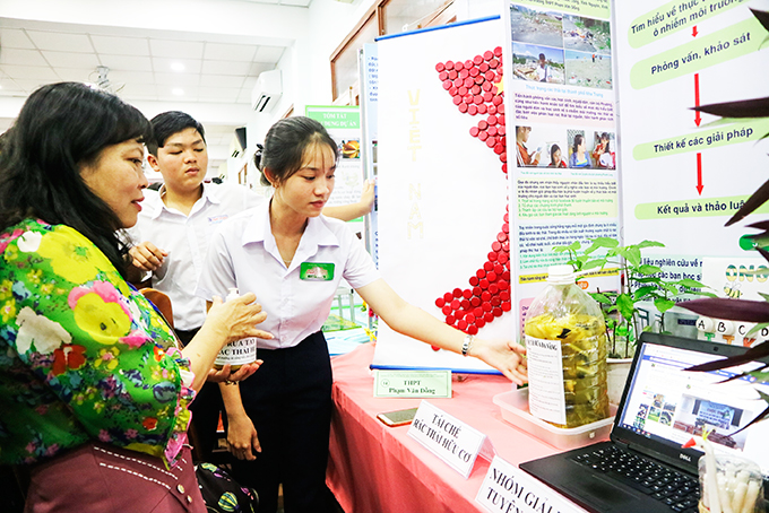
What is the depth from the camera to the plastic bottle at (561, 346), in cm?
94.2
